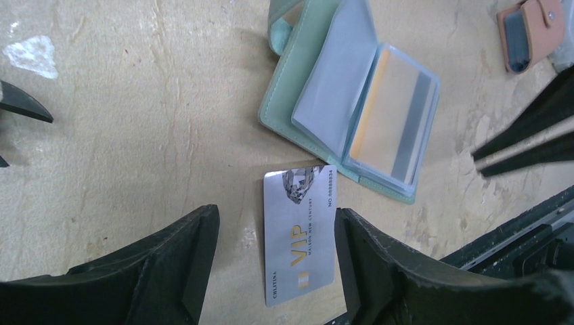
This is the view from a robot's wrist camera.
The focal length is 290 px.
Prompt: Tell me whether the card holder at (531, 22) or the silver VIP credit card at (300, 189) is closer to the end effector's fingertips.
Response: The silver VIP credit card.

